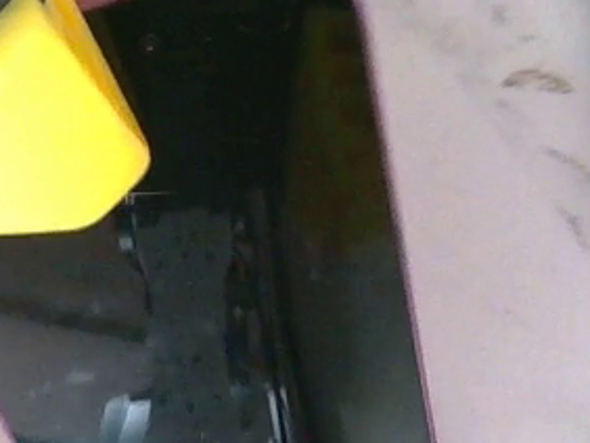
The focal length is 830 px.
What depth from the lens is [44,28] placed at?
82 mm

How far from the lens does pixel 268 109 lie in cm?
12.0

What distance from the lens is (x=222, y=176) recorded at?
0.126 m

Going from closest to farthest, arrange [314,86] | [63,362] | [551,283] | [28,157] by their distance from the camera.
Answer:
[28,157] < [314,86] < [63,362] < [551,283]

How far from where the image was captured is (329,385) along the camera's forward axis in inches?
5.76

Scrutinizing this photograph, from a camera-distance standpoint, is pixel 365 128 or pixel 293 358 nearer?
pixel 365 128

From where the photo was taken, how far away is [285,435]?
15.1cm

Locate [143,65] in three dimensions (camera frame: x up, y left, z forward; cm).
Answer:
(2.2, 2.1, 11.6)

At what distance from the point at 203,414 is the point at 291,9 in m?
0.074

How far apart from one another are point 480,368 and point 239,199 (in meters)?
0.089

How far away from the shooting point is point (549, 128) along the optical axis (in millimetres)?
196

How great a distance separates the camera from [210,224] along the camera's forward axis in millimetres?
130

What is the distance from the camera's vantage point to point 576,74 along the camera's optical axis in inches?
7.75

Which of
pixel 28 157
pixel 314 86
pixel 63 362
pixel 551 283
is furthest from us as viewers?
pixel 551 283

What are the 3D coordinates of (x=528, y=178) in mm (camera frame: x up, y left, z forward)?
(9, -51, 195)

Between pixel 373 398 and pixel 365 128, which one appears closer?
pixel 365 128

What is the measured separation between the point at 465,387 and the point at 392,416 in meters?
0.046

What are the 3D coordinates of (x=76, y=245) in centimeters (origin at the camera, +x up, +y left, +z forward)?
(-0.4, 3.6, 13.1)

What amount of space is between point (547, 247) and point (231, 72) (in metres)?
0.105

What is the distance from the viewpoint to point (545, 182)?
195mm

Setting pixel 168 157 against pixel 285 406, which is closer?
pixel 168 157

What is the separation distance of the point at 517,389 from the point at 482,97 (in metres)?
0.066

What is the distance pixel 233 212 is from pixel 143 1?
1.38 inches
